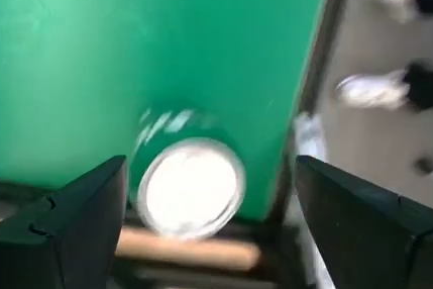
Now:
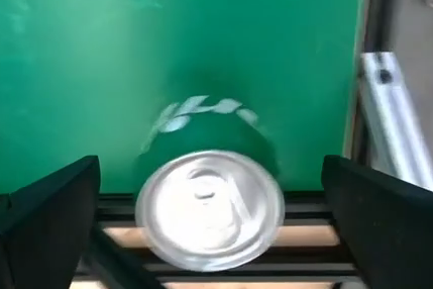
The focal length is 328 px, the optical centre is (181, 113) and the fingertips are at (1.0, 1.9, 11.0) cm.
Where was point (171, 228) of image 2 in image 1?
[154, 202]
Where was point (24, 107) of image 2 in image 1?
[10, 96]
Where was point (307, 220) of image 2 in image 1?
[237, 239]
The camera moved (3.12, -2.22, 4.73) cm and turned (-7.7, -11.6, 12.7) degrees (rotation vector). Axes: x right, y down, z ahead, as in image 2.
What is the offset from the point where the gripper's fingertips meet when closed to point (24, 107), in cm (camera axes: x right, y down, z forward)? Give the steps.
In image 1: (10, 96)
Lens distortion: small
With the camera's turn undone = (10, 96) rotated by (7.7, 11.6, -12.7) degrees = (82, 83)
Parallax in x = 82 − 24 = 58 px
Pixels from centre = 82 − 181 = -99 px
Depth = (focal length × move right − pixels from centre × move ahead) / parallax = (328 × 3.12 − (-99) × 4.73) / 58 = (1023.36 − (-468.27)) / 58 = 1491.63 / 58 = 25.7 cm
Right of the camera = (x − centre x) × depth / focal length = (24 − 181) × 25.7 / 328 = -12.3 cm
Down from the camera = (y − centre y) × depth / focal length = (107 − 113) × 25.7 / 328 = -0.5 cm
Offset = (right, down, depth) − fingertips = (-12.3, -0.5, 25.7) − (1.0, 1.9, 11.0) = (-13.3, -2.4, 14.7) cm
Between the fingers? no
